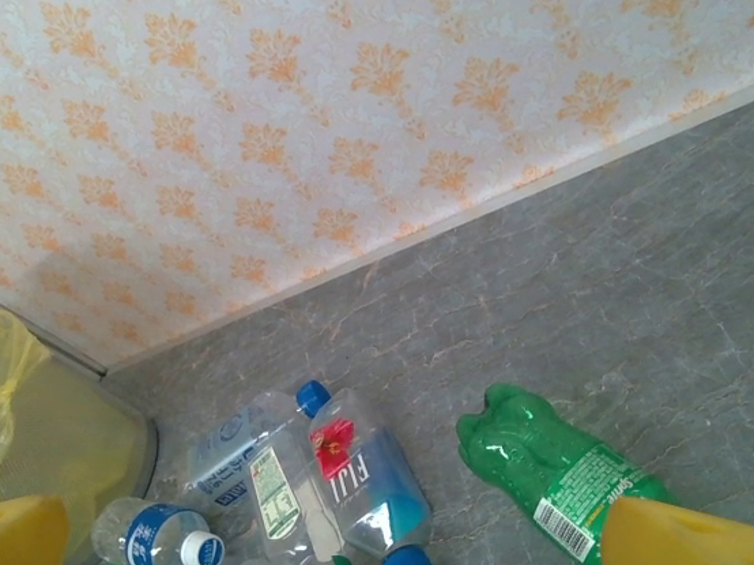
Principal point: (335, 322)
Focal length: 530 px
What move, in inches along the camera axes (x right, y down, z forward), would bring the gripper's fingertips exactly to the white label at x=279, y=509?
[-1.6, 4.0, 11.4]

